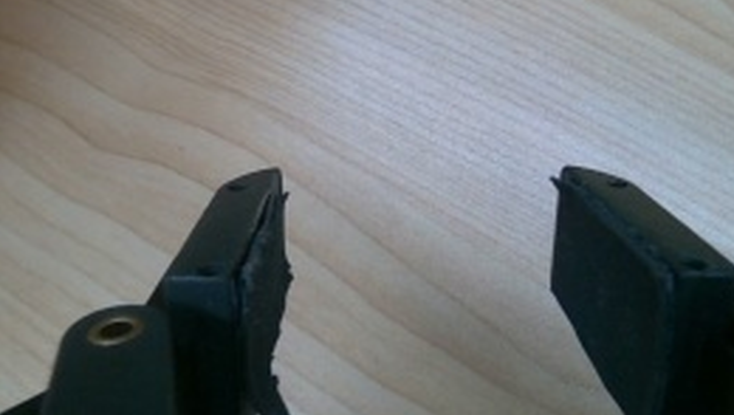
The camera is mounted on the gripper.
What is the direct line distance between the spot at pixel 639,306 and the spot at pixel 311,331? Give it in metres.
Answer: 0.086 m
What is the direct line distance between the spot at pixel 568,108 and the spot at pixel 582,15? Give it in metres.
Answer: 0.028 m
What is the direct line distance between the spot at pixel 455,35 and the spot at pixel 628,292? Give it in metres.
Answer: 0.104 m
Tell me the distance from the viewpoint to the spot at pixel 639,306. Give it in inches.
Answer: 3.0 in
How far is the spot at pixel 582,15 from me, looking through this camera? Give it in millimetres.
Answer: 163 mm
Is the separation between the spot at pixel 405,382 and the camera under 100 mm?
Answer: No
